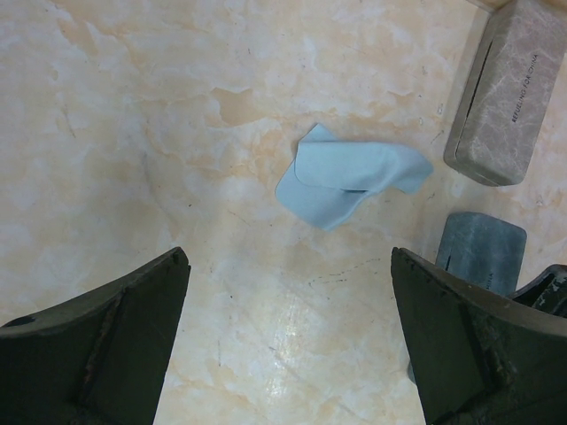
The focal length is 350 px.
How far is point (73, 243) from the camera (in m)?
0.230
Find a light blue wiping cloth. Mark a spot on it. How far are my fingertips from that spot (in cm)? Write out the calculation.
Where the fingertips would meet: at (290, 257), depth ≈ 14.9 cm
Light blue wiping cloth: at (333, 174), depth ≈ 27.7 cm
Ahead = object depth - fingertip depth = 27.7 - 14.9 = 12.8 cm
Right of the fingertips ≈ 3.5 cm
Down from the fingertips ≈ -5.0 cm
Total distance = sqrt(ahead^2 + right^2 + down^2) = sqrt(12.8^2 + 3.5^2 + (-5.0)^2) = 14.2 cm
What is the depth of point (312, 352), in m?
0.283
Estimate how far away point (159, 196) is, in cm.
24.6
